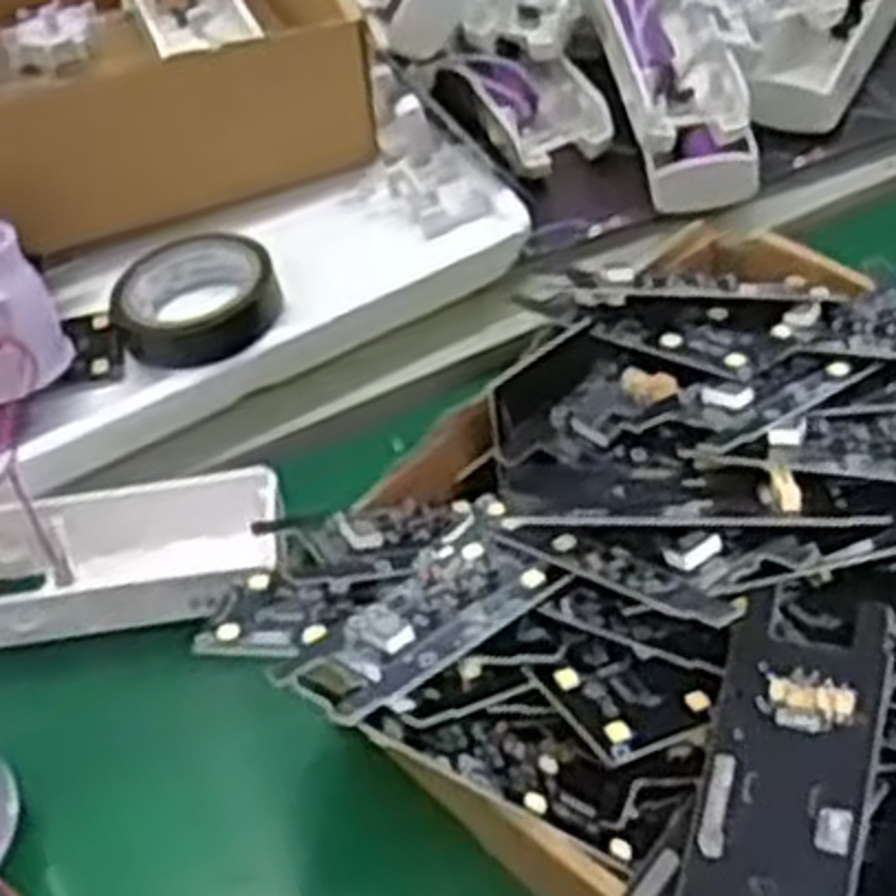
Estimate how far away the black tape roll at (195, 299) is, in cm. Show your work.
Edges: (109, 299), (282, 299)
Actual span ≈ 6.5 cm
Apparent span = 282 - 109 = 173 px
Focal length ≈ 1540 px
Distance = focal length × actual span / apparent span = 1540 × 6.5 / 173 = 57.9 cm
